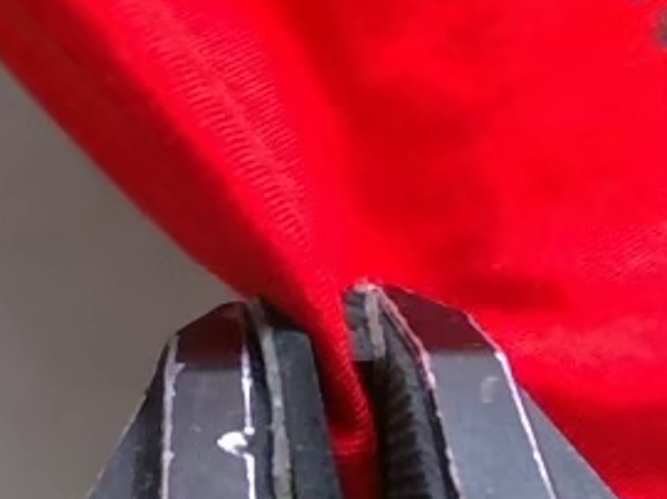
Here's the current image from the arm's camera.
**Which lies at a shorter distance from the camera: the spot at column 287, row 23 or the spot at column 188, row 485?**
the spot at column 188, row 485

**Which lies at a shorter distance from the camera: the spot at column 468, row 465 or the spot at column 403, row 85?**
the spot at column 468, row 465

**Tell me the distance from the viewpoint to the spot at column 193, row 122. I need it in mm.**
approx. 81 mm

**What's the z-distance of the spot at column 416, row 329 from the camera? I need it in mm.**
approx. 80 mm

